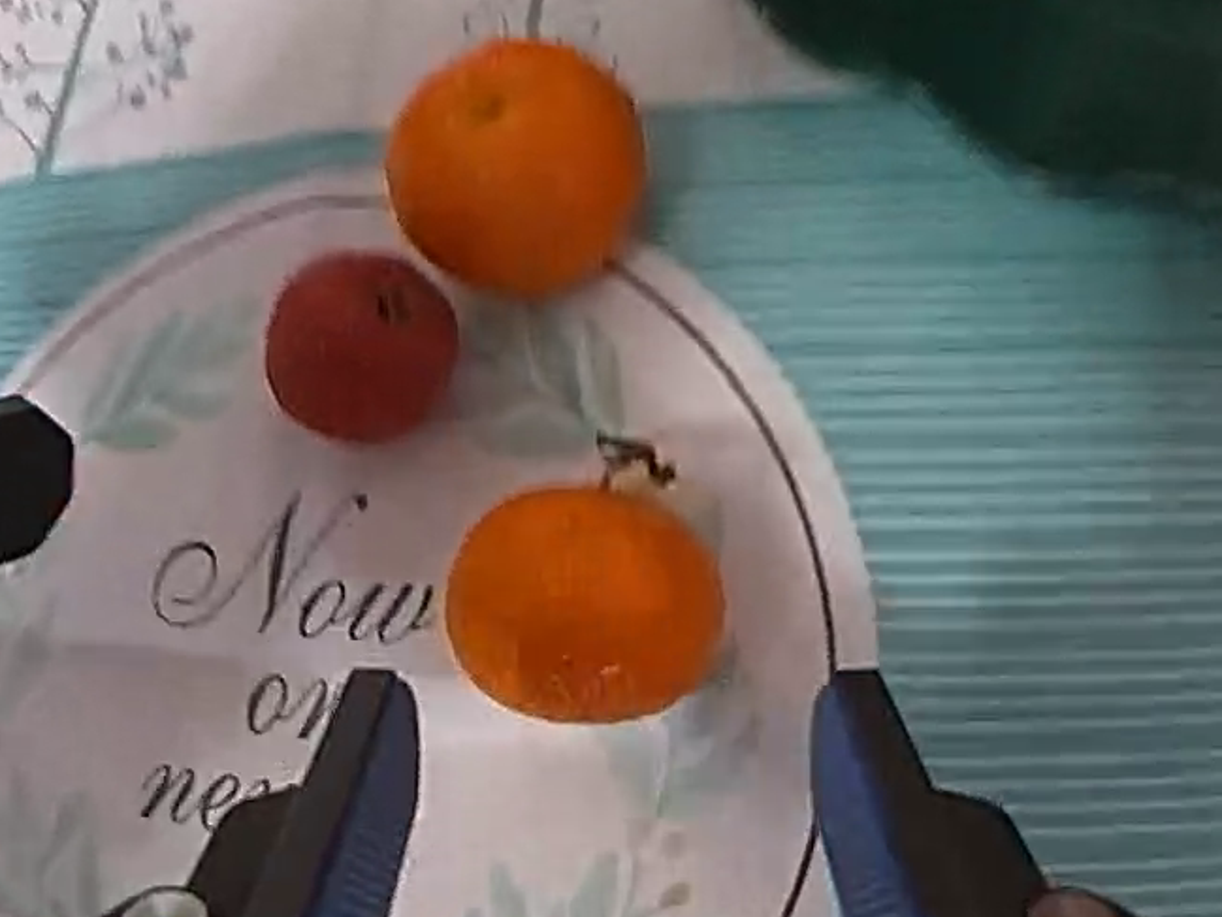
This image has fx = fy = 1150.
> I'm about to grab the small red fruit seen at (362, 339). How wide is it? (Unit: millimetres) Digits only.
34
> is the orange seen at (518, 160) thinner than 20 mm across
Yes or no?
No.
